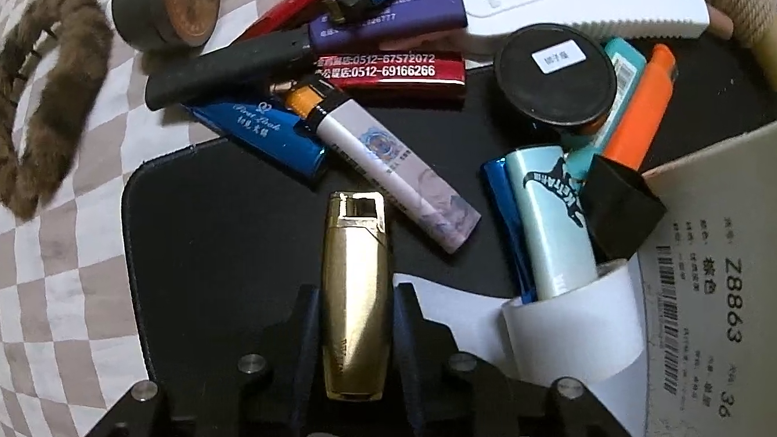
Q1. The arm sets a ruler down so it separates the black round lid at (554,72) from the gold lighter. Which side of the ruler is the gold lighter on in the image, right or left?
A1. Left.

Q2. If you cut the photo in half but wanted to keep the black round lid, which half would you keep, right or left?
A2. Right.

Q3. Reading the picture downward from its upper edge, which comes last, the black round lid or the gold lighter?
A3. The gold lighter.

